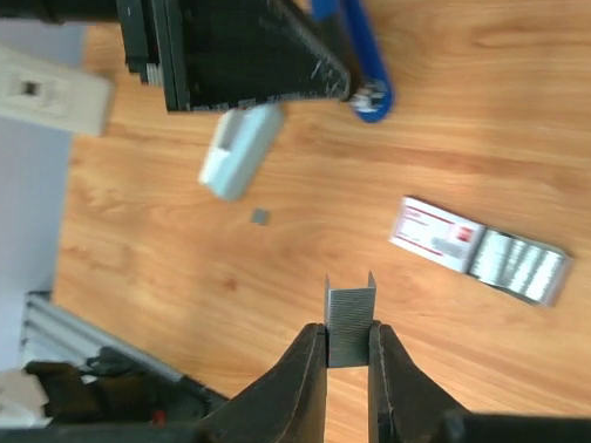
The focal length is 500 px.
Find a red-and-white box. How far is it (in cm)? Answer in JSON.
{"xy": [437, 234], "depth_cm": 38.2}
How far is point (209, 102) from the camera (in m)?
0.225
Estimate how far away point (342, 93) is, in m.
0.246
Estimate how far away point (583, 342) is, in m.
0.337
